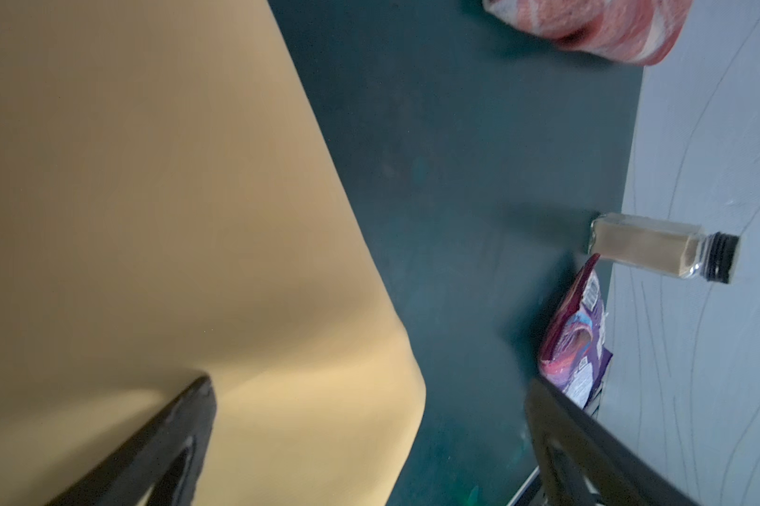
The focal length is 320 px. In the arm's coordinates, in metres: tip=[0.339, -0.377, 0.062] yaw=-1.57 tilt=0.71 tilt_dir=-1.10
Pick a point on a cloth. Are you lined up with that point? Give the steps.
Cloth: pixel (607, 0)
Going straight down, the gripper lands at: (289, 328)
Gap right in the picture ≈ 0.178 m
Gap up in the picture ≈ 0.151 m
Picture right, in the arm's axes = (cos(yaw), sin(yaw)) = (cos(-1.57), sin(-1.57)) = (0.001, -1.000)
Picture up, in the arm's axes = (-sin(yaw), cos(yaw)) = (1.000, 0.001)
Move = gap right * picture right + gap up * picture up = 0.178 * (0.001, -1.000) + 0.151 * (1.000, 0.001) = (0.151, -0.178) m
New position = tip + move = (0.339, -0.377) + (0.151, -0.178) = (0.490, -0.555) m
Distance to move = sqrt(0.151^2 + (-0.178)^2) = 0.233 m
Lined up (within 0.02 m)? 0.233 >= 0.02, so no
